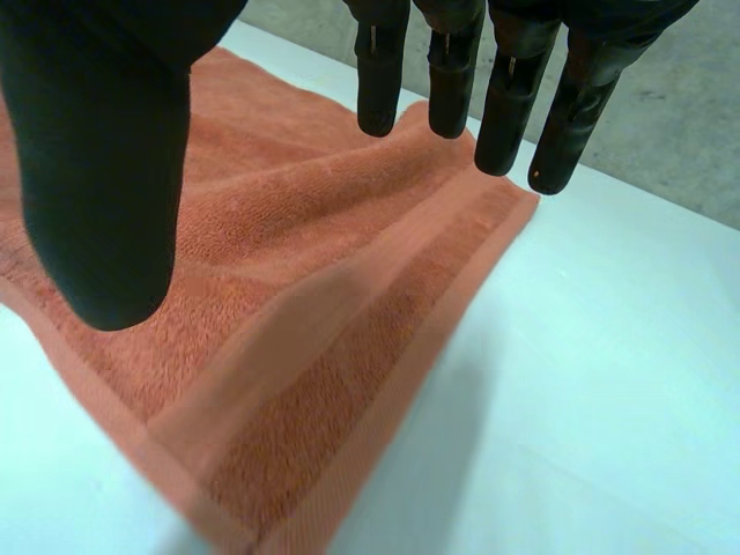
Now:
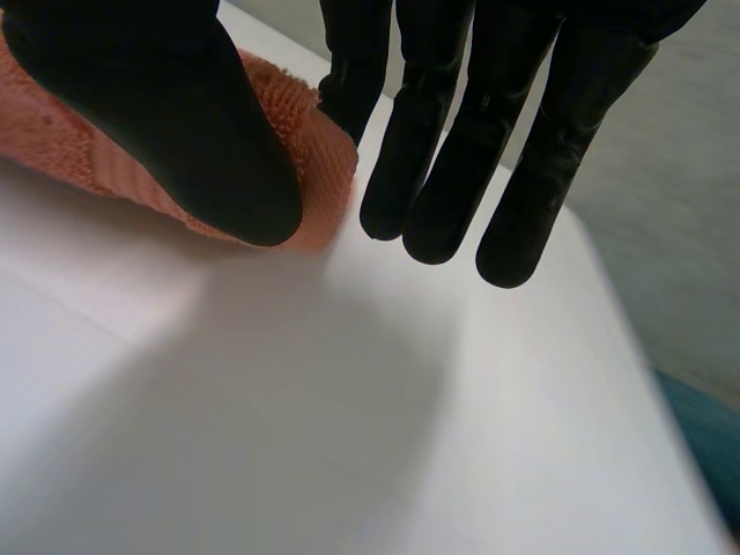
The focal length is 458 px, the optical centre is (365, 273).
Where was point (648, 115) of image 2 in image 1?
out of view
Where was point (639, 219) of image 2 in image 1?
out of view
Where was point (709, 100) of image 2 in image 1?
out of view
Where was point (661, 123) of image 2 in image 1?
out of view
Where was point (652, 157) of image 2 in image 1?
out of view
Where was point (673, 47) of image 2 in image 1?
out of view
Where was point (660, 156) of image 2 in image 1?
out of view
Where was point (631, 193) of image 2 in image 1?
out of view
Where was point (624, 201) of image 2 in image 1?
out of view
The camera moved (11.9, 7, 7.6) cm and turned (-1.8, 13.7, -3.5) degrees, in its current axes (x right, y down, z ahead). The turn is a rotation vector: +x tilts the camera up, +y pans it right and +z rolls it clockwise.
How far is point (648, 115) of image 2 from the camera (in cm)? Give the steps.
Same point in image 1: out of view, so can't triangulate
Depth by eye ≈ 54.5 cm
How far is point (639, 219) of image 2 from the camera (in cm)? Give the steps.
Same point in image 1: out of view, so can't triangulate
Depth by eye ≈ 60.4 cm
